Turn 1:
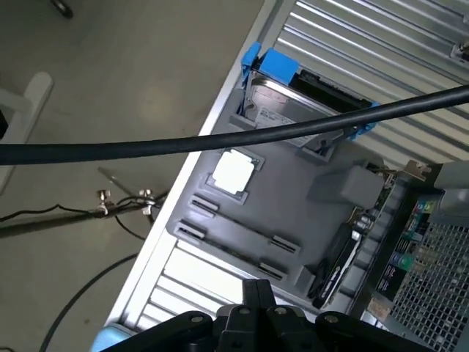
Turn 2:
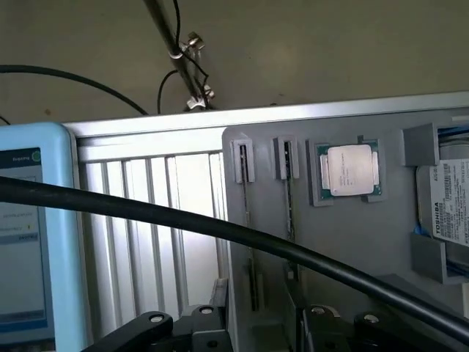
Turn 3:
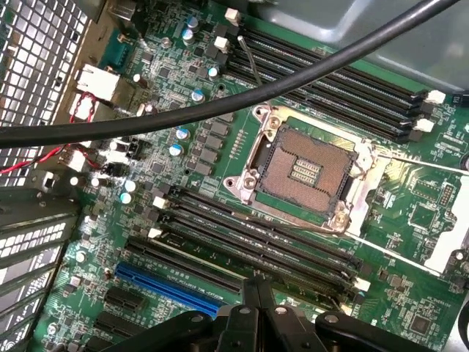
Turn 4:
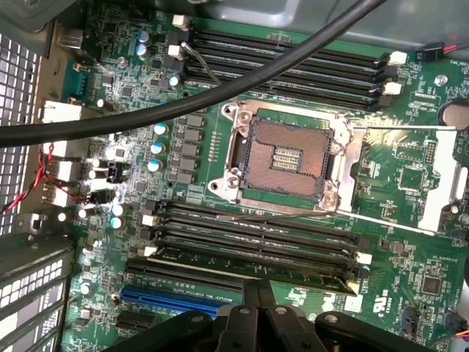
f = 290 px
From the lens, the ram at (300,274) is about twenty centimetres away.
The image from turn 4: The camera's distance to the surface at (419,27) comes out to eighteen centimetres.
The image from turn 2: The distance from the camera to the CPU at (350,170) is twenty-four centimetres.
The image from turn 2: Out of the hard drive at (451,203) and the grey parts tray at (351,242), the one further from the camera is the grey parts tray.
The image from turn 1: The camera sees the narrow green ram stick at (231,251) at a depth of thirty-six centimetres.
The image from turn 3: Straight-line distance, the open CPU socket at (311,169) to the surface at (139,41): sixteen centimetres.
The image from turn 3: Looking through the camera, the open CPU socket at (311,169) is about twenty-one centimetres away.
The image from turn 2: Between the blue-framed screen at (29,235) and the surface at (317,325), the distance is twenty-three centimetres.
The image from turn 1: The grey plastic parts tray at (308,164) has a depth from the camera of thirty-seven centimetres.
